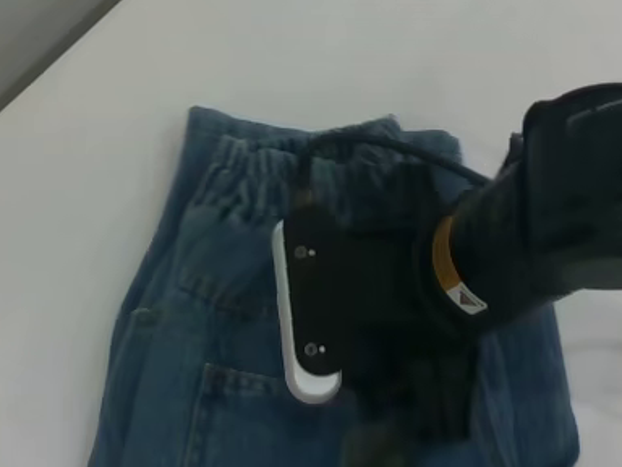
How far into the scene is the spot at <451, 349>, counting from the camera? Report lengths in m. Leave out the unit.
0.481
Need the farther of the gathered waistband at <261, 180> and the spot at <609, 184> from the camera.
gathered waistband at <261, 180>
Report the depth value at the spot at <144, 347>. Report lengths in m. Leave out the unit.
0.566
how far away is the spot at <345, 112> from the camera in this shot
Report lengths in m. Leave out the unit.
0.672
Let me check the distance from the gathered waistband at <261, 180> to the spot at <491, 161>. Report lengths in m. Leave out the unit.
0.155
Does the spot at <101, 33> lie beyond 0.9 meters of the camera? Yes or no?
No.
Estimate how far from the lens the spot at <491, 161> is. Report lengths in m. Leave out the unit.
0.662
